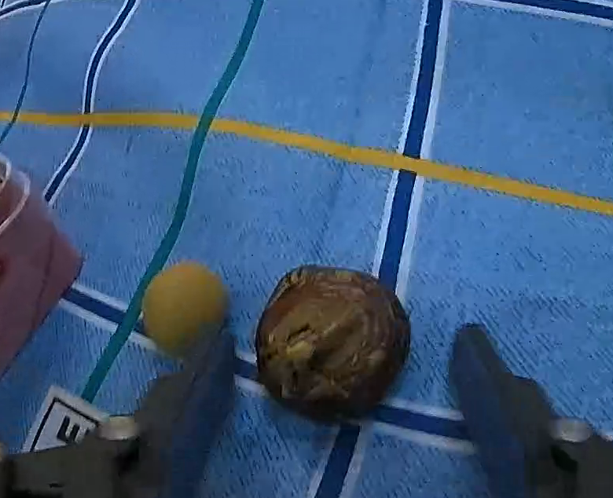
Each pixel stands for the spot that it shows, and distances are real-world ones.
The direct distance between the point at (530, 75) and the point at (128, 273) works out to 6.3 inches.
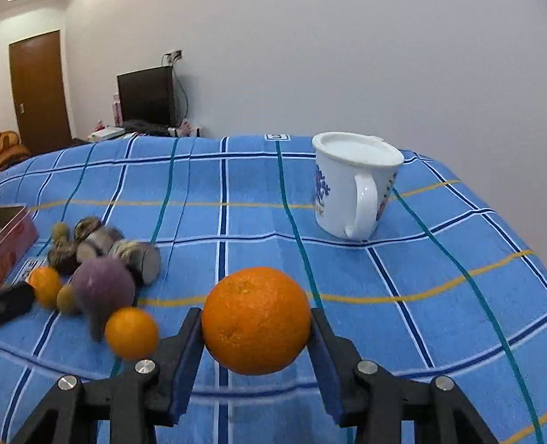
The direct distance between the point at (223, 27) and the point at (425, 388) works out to 67.2 inches.
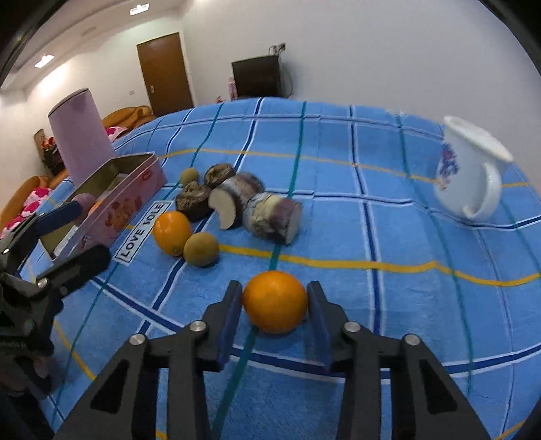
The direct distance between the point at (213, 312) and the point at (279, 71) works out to 70.4 inches.
